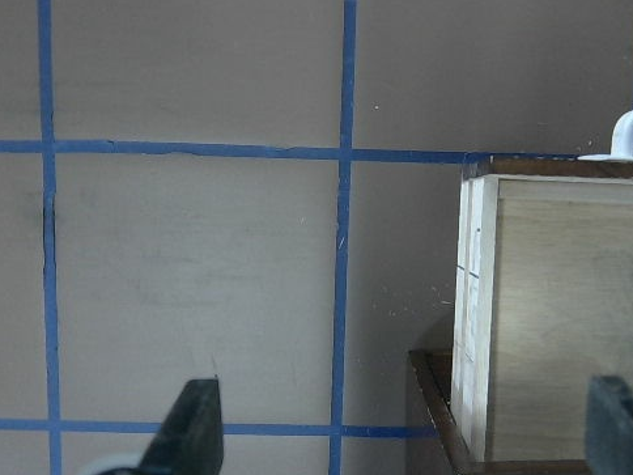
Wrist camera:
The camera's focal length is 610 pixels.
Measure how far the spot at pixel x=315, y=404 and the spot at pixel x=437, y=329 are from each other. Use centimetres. 12.2 centimetres
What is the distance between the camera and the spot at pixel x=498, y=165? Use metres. Around 0.311 metres.
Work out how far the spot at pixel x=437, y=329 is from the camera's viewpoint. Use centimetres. Somewhere near 51.0 centimetres.
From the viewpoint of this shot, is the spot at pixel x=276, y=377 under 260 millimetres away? no
